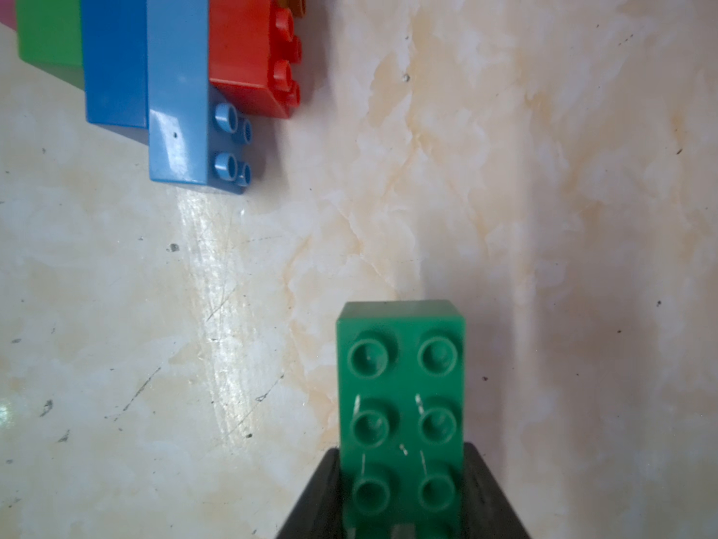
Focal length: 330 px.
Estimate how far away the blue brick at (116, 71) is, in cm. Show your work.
True size ≈ 1.9 cm
Endpoints: (84, 72), (146, 71)
Apparent size = √((146 - 84)² + (72 - 71)²) = 62 px
Distance from the camera = focal length × true size / apparent size = 330 × 1.9 / 62 = 10.1 cm
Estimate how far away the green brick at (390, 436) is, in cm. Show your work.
True size ≈ 3.1 cm
Endpoints: (340, 438), (463, 435)
Apparent size = √((463 - 340)² + (438 - 435)²) = 123 px
Distance from the camera = focal length × true size / apparent size = 330 × 3.1 / 123 = 8.3 cm
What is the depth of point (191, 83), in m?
0.109
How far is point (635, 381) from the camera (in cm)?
18.0
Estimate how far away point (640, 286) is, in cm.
17.4
